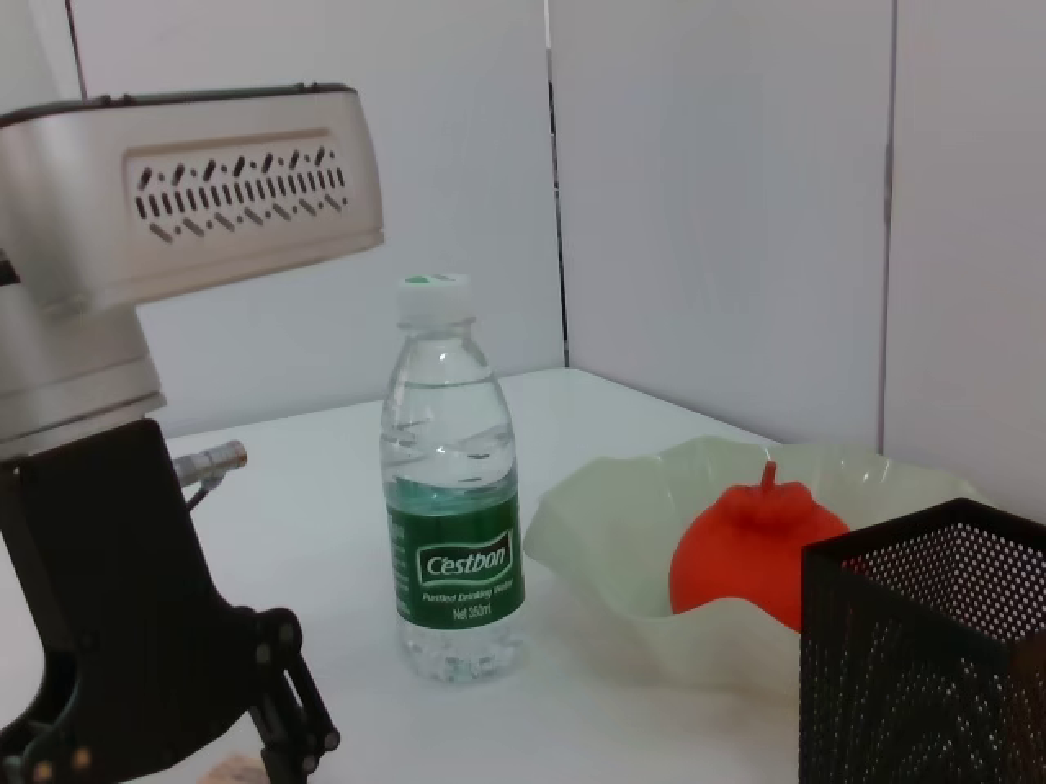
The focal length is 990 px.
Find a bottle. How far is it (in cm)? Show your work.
Location: (448, 440)
Edge pixels: (436, 274), (463, 680)
Span in the image = sqrt((463 - 436)^2 + (680 - 274)^2) = 407 px
Actual span ≈ 17.9 cm
Distance from the camera = focal length * actual span / span in the image = 990 * 17.9 / 407 = 43.5 cm
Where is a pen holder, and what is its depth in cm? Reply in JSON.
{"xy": [924, 717], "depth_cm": 26.9}
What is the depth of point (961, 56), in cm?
56.1
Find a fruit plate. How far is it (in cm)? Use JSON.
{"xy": [608, 526], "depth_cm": 52.2}
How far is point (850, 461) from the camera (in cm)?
54.4
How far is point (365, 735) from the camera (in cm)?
40.9
